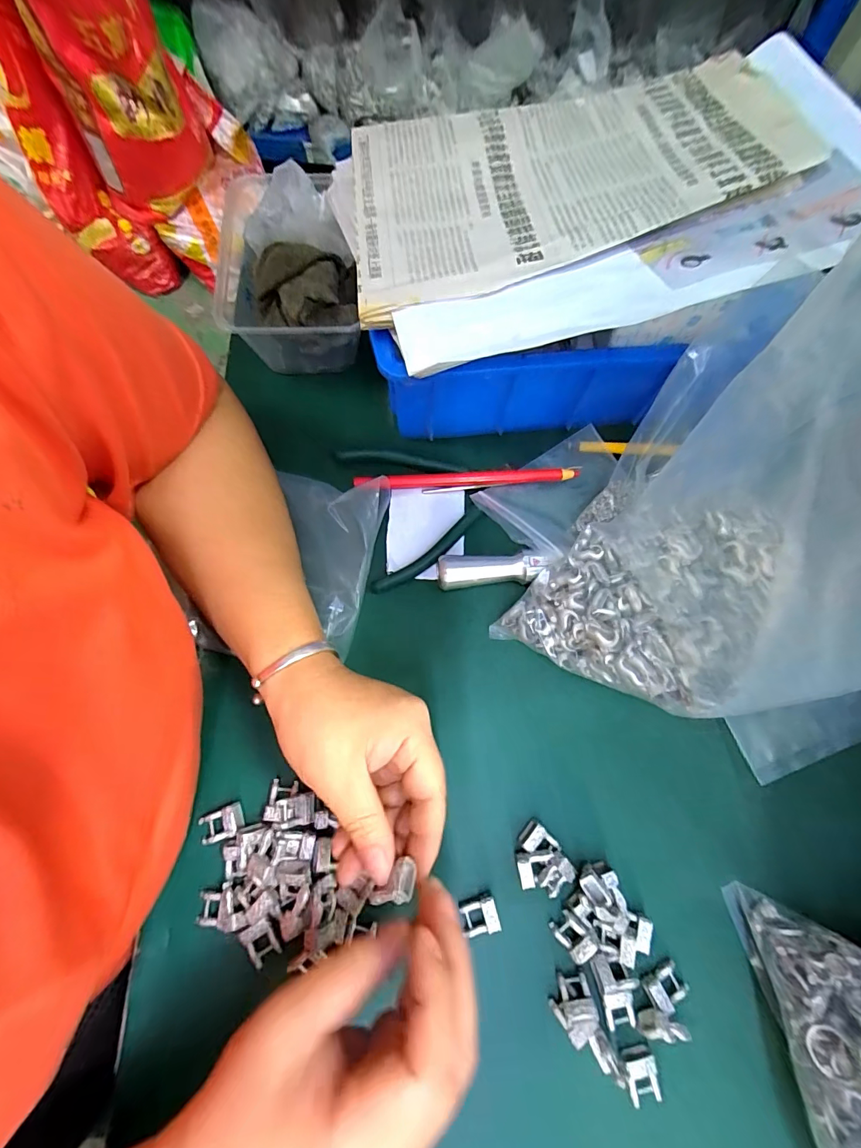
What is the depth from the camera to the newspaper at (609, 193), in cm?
27.6
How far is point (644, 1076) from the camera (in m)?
0.229
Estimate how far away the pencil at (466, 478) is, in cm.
33.1
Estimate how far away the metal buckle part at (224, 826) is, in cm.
26.0
